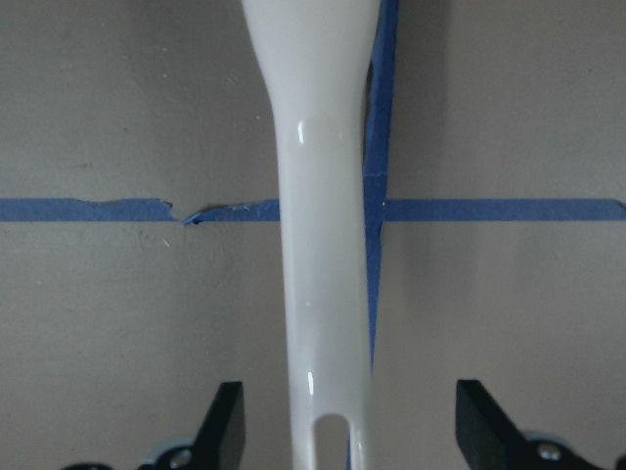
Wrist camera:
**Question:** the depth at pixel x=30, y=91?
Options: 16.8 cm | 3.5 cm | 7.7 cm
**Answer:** 16.8 cm

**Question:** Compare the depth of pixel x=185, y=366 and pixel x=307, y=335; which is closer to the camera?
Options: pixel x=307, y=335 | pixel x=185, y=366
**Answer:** pixel x=307, y=335

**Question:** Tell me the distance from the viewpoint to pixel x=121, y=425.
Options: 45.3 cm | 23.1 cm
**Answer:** 23.1 cm

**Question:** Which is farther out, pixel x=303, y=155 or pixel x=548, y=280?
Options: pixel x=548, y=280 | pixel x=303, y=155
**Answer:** pixel x=548, y=280

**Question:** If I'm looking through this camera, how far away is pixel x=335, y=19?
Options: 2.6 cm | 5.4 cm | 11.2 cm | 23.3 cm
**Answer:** 11.2 cm

